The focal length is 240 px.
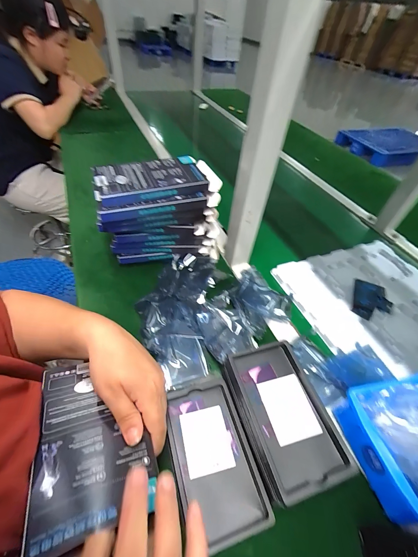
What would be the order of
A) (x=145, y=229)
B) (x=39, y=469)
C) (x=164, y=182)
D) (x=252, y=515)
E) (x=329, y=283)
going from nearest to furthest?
(x=39, y=469), (x=252, y=515), (x=164, y=182), (x=145, y=229), (x=329, y=283)

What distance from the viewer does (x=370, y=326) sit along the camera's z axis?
0.436 metres

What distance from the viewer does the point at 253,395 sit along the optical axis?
29.0cm

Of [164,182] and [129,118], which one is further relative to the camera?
[129,118]

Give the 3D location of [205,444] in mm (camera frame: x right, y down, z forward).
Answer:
(-5, 208, 286)

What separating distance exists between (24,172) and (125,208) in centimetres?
111.3

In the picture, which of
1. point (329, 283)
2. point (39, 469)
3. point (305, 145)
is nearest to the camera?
point (39, 469)

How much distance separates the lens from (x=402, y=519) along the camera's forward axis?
0.242 meters

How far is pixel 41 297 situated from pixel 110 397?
195 mm

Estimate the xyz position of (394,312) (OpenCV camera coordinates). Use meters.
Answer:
(0.351, 0.068, 0.463)

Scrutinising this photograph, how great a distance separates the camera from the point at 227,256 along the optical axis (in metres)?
0.540

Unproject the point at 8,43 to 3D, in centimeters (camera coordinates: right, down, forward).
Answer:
(-75.3, -87.2, 95.7)

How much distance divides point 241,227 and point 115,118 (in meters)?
1.019

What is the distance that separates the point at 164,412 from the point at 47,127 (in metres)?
1.150

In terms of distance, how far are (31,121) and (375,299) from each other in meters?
1.246

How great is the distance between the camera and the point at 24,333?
0.285 m

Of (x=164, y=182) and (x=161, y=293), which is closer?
(x=164, y=182)

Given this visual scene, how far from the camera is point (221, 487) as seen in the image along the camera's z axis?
0.272 metres

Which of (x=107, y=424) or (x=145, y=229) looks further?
(x=145, y=229)

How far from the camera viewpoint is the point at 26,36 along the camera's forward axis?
3.099 ft

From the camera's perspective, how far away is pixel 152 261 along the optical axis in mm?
482

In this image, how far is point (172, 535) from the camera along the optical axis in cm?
13.8

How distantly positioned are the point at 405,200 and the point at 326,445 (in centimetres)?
64.1
